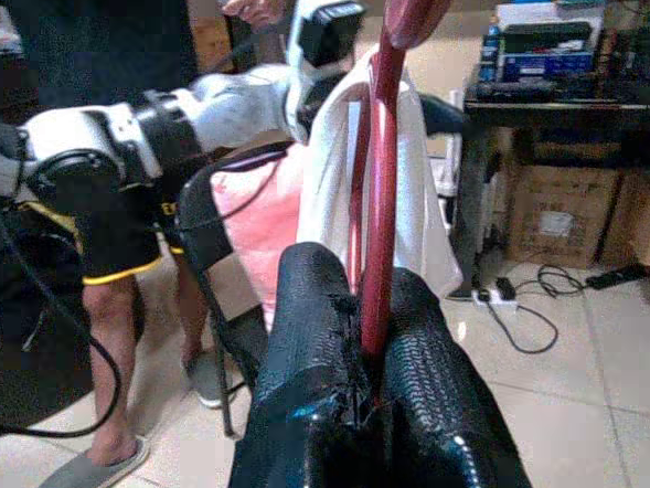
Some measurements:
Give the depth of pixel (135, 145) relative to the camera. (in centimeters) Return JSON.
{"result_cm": 36.3}
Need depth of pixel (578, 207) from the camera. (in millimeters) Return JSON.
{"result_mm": 1426}
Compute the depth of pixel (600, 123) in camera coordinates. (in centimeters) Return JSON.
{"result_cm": 109.8}
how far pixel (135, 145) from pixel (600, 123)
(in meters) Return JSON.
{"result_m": 1.136}
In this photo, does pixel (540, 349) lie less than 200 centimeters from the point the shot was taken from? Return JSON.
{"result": true}
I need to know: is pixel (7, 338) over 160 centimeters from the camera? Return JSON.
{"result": false}
